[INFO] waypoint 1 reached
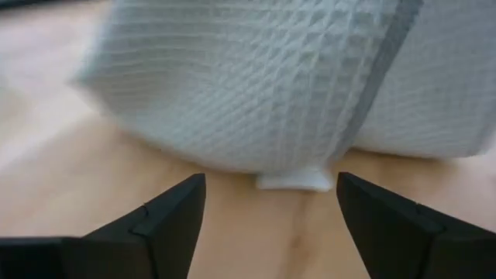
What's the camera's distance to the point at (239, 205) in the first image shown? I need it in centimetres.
15.9 centimeters
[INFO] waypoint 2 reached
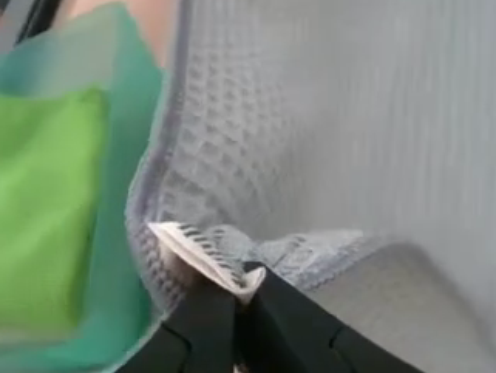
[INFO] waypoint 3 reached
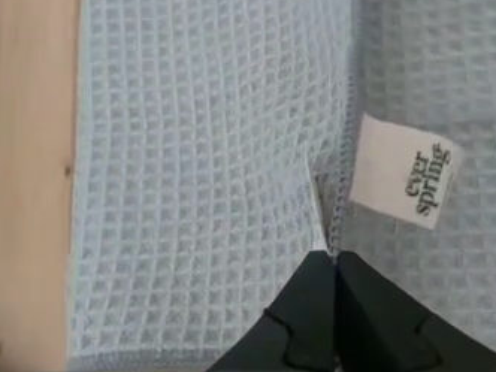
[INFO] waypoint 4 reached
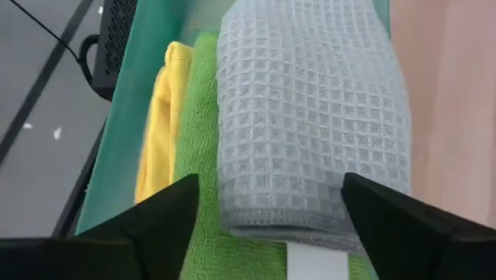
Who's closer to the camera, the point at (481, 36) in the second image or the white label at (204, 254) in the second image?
The white label at (204, 254) in the second image
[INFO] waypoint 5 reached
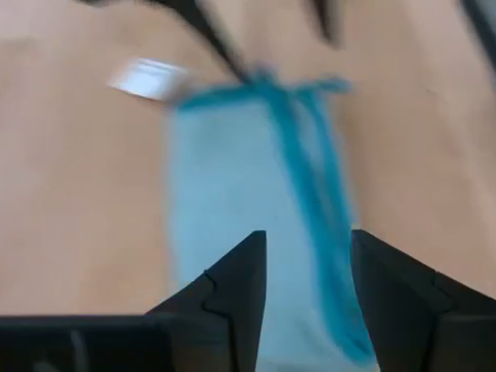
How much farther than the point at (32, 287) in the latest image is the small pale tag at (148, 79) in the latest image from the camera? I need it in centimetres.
6.7 centimeters
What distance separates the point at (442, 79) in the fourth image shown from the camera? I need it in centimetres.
22.2 centimeters
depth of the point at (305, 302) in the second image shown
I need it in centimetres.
8.5 centimeters
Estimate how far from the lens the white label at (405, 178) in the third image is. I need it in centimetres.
16.4 centimeters
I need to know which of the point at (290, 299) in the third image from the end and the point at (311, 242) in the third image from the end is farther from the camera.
The point at (311, 242) in the third image from the end
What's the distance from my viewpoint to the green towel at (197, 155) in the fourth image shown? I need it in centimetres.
12.1 centimeters
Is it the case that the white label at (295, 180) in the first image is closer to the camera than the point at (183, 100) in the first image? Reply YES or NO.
NO
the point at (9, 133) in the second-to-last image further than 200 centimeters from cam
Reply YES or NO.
NO
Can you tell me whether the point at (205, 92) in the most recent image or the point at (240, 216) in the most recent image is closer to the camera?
The point at (240, 216) in the most recent image
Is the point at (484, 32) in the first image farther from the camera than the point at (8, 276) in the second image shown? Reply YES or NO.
NO
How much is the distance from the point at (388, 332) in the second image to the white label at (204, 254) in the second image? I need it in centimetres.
15.0 centimeters
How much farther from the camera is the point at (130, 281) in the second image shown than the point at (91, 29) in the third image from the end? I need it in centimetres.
5.4 centimeters
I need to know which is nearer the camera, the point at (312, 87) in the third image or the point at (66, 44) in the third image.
The point at (312, 87) in the third image
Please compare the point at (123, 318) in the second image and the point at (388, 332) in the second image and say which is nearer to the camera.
The point at (388, 332) in the second image
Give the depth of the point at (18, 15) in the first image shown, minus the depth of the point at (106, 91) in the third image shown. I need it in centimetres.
16.6 centimeters
